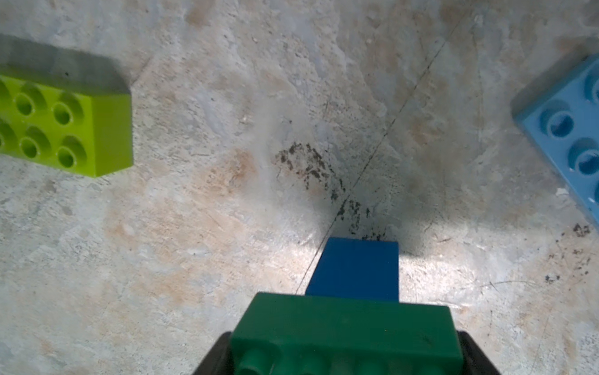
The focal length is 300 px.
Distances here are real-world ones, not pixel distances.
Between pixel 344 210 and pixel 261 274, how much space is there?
0.054 metres

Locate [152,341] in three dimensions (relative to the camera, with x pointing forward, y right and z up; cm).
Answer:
(19.0, -8.1, -8.1)

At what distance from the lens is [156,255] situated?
0.557 ft

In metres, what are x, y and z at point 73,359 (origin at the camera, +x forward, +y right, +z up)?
(0.213, -0.134, -0.097)

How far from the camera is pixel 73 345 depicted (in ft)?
0.687

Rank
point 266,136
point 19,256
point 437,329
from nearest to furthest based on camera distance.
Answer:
point 437,329 → point 266,136 → point 19,256

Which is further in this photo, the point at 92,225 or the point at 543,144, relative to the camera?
the point at 92,225

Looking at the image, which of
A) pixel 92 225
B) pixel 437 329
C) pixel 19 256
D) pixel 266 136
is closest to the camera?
pixel 437 329

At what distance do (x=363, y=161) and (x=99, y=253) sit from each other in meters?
0.148

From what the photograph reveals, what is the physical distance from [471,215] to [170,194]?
0.450ft

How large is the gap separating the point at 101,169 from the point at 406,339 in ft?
0.441

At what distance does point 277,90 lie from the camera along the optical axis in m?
0.126

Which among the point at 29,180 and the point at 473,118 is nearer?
the point at 473,118

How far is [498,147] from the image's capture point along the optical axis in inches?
4.17

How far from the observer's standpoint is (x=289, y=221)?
142 millimetres

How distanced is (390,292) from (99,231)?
6.01 inches

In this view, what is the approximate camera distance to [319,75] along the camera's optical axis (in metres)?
0.119

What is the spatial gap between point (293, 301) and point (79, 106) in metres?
0.108

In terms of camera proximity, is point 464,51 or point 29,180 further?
point 29,180

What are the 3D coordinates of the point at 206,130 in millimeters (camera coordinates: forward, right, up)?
(141, -39, 24)

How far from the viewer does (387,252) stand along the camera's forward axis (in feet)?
0.403

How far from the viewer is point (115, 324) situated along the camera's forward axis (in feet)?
0.635

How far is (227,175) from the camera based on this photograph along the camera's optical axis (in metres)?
0.144
